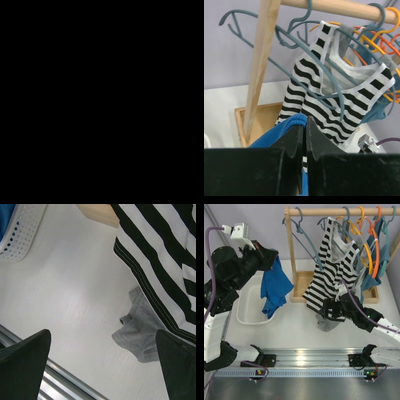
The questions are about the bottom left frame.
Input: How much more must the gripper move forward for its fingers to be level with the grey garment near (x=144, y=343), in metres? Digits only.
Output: 0.071
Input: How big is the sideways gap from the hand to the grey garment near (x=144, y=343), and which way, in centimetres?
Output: right by 6.7
